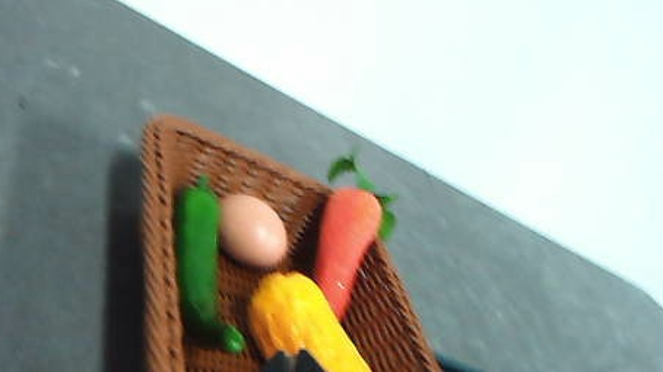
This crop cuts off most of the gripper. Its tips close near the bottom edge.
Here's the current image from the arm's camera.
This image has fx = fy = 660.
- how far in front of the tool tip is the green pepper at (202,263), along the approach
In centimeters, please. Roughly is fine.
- About 24 centimeters, forward only.
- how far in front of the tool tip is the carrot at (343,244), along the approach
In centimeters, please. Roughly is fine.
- About 32 centimeters, forward only.
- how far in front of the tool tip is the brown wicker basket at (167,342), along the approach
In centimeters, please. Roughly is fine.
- About 14 centimeters, forward only.
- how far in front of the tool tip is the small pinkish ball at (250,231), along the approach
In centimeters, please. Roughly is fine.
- About 29 centimeters, forward only.
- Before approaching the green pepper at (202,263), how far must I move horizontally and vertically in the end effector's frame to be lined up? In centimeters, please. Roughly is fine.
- You'd move 5 centimeters left and 9 centimeters down.
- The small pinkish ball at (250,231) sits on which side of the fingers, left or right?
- I'm going with left.
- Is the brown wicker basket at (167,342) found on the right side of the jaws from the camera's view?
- no
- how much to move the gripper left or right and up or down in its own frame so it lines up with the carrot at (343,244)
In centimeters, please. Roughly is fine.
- Shift 3 centimeters right and 11 centimeters down.
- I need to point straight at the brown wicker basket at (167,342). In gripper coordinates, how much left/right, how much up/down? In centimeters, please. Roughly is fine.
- It's 5 centimeters left and 8 centimeters down.
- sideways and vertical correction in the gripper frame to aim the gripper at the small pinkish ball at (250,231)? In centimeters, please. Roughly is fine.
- It's 3 centimeters left and 9 centimeters down.
